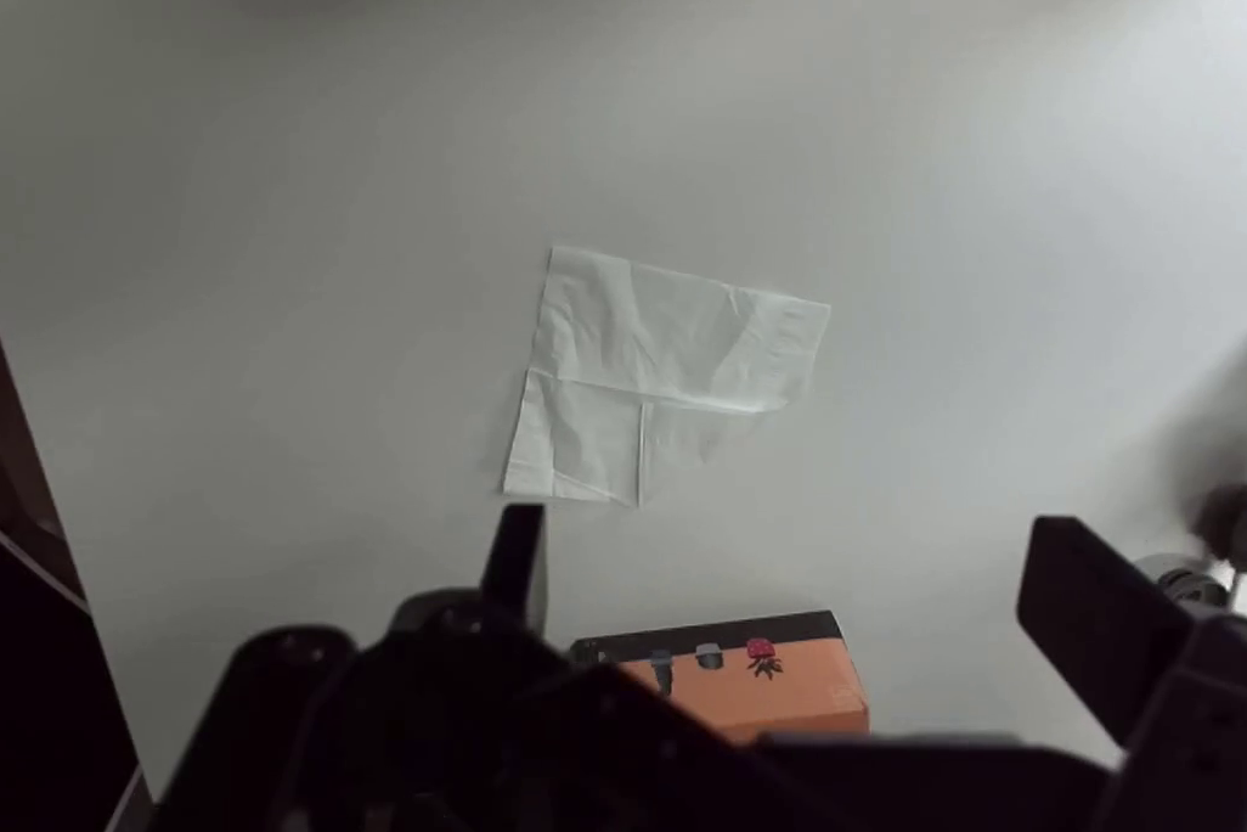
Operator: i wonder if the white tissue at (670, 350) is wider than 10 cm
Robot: yes
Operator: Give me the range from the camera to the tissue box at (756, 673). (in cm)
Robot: around 75.5 cm
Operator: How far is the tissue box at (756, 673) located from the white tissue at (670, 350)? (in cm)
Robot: around 28.6 cm
